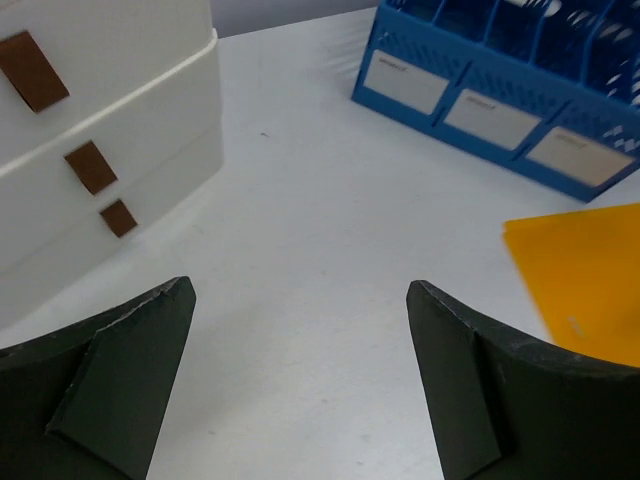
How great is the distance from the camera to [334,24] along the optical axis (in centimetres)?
55.4

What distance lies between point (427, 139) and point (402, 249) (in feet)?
0.526

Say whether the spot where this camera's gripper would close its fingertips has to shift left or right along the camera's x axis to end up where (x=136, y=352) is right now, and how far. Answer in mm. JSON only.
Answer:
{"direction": "left", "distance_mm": 42}

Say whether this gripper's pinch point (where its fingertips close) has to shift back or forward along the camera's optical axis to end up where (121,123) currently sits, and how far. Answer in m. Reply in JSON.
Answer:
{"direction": "forward", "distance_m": 0.117}

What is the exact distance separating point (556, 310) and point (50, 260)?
0.471 metres

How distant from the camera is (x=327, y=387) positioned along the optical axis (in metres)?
0.341

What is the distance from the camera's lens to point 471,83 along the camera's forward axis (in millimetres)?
407

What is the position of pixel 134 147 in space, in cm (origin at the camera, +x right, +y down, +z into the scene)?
(-13.3, -7.2, 29.2)

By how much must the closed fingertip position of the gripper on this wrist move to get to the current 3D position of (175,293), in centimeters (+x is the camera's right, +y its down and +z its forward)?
(-4.2, 0.0, -1.5)

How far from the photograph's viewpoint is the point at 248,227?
15.65 inches

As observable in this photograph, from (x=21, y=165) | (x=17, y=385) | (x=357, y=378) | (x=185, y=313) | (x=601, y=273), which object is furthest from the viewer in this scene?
(x=601, y=273)

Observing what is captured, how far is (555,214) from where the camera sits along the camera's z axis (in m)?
0.459

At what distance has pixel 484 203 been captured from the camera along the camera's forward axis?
45.3 cm

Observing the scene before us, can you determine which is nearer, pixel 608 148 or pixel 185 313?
pixel 185 313

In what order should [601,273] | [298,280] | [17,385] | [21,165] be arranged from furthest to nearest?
[601,273] > [298,280] > [21,165] > [17,385]

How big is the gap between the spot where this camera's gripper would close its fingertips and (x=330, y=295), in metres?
0.232

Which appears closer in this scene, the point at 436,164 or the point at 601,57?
the point at 436,164

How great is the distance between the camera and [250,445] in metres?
0.313

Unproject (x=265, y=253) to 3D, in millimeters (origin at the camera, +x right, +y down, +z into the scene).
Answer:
(-46, 10, 388)

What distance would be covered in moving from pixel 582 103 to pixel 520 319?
22.0cm

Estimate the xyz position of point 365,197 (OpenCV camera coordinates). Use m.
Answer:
(0.058, -0.051, 0.434)

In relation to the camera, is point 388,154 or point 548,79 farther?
point 388,154

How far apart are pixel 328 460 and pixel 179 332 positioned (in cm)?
23.6

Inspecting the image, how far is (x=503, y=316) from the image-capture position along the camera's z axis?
0.393m

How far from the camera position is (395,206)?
434 mm

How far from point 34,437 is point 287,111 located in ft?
1.471

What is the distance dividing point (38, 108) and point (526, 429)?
26.0 centimetres
